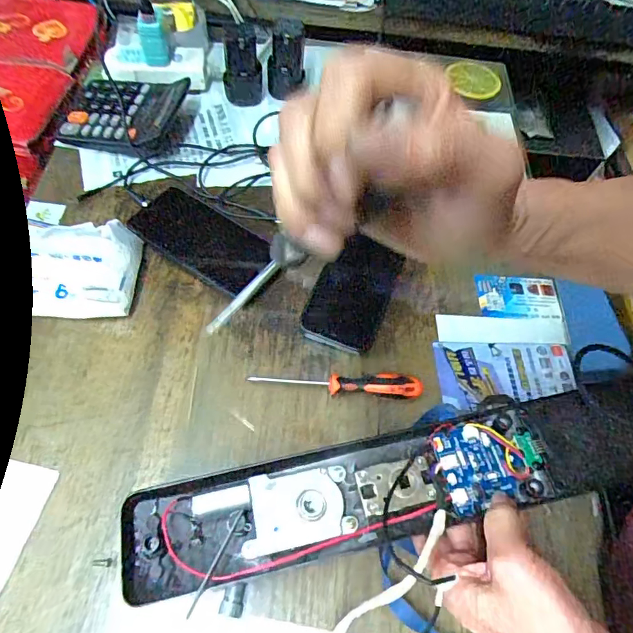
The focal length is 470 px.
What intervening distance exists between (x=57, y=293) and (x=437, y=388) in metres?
0.379

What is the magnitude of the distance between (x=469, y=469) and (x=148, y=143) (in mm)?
508

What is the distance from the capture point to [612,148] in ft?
3.086

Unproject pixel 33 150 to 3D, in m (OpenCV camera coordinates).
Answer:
(-0.352, -0.207, 0.586)

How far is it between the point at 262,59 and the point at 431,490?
1.927 ft

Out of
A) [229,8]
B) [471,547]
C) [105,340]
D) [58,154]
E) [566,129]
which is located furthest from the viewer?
[566,129]

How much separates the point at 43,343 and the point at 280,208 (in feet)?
1.175

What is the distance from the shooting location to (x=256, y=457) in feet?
1.313

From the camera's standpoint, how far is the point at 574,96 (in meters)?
0.846

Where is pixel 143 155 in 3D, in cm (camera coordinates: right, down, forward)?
(-21.0, -19.5, 57.1)

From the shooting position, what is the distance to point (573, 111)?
875 mm

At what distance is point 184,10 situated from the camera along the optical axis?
66.8cm

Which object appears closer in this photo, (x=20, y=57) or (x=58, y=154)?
(x=58, y=154)

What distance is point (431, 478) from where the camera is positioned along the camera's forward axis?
13.35 inches

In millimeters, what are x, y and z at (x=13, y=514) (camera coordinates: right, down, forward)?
(-244, 160, 380)

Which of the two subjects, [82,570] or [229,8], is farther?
[229,8]

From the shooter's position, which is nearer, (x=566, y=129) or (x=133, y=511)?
(x=133, y=511)

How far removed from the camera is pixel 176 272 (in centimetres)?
49.9

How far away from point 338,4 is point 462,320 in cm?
54.0

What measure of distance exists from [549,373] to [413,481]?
215 millimetres

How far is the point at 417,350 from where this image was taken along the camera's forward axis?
46.9 centimetres

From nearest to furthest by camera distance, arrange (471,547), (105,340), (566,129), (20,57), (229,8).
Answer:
1. (471,547)
2. (105,340)
3. (20,57)
4. (229,8)
5. (566,129)

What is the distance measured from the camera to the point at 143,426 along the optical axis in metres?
0.415
